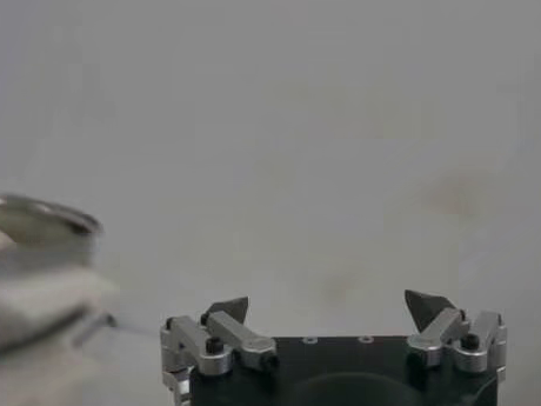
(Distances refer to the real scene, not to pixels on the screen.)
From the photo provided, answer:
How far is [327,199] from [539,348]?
0.411 m

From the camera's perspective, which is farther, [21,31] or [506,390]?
[21,31]

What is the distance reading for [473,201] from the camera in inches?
22.27

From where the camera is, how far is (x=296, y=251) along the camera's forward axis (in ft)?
2.012

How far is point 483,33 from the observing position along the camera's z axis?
1.799ft

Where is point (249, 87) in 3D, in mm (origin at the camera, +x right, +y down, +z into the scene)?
(-30, -180, 617)

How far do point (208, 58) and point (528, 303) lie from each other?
0.630m

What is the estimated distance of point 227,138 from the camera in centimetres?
62.3

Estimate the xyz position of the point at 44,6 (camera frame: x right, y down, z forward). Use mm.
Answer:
(-364, -318, 672)

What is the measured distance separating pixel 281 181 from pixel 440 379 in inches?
19.24

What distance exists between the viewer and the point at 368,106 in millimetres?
583

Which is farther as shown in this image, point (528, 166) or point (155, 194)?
point (155, 194)

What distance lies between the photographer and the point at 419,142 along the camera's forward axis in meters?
0.574

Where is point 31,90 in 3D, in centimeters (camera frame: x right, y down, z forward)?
(-39.7, -18.8, 69.2)

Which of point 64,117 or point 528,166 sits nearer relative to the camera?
point 528,166

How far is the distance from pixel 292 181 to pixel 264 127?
9.5cm

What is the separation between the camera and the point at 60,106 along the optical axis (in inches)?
26.88

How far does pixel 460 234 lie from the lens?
22.50 inches

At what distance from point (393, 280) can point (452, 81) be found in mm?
317

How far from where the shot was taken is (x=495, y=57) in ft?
1.798

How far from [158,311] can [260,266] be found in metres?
0.187
